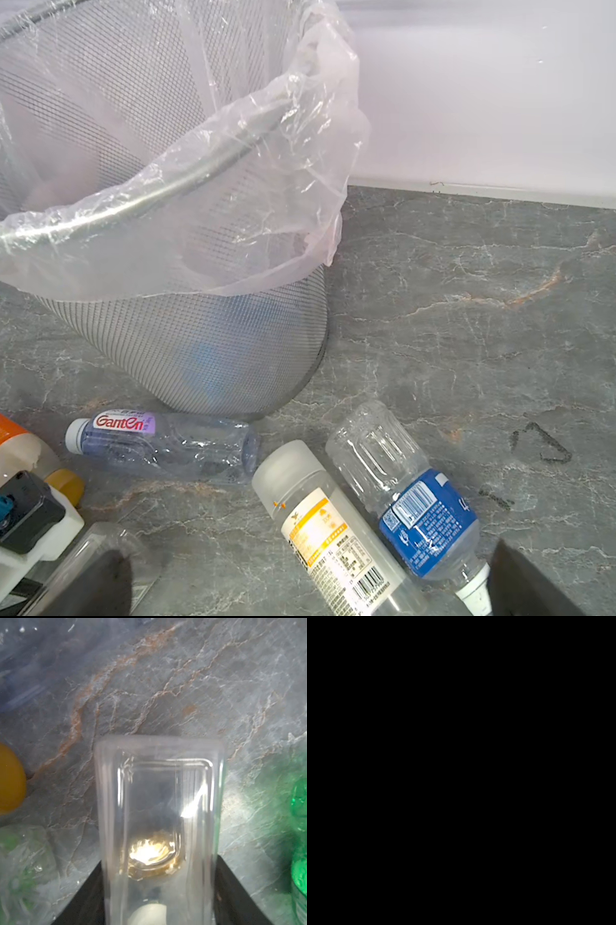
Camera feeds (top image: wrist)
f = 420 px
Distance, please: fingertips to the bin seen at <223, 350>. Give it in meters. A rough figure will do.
0.23 m.
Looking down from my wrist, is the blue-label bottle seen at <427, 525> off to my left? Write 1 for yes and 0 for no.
0
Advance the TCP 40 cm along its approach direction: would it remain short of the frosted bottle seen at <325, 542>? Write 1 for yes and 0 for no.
0
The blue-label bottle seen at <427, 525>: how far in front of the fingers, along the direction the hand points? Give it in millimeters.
149 mm.
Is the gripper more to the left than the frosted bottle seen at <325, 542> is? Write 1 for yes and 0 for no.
1
